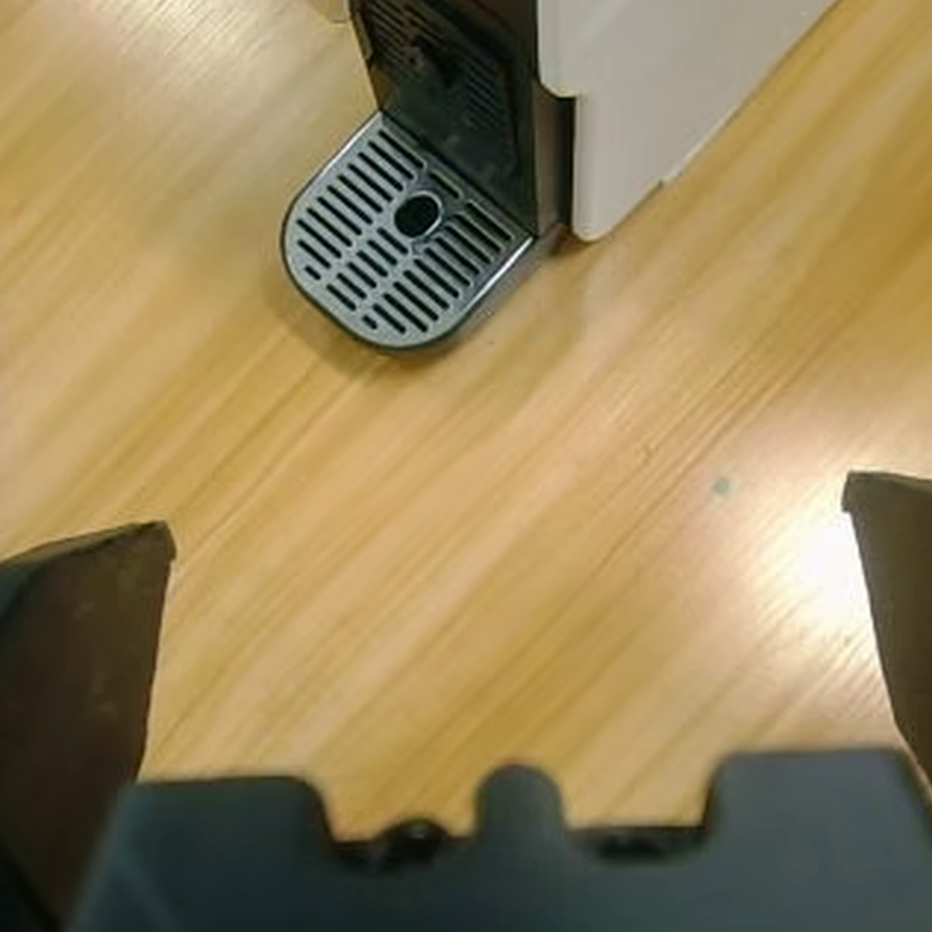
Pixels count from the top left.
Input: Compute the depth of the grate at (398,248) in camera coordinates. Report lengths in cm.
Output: 34.0
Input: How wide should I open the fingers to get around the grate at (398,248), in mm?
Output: 84
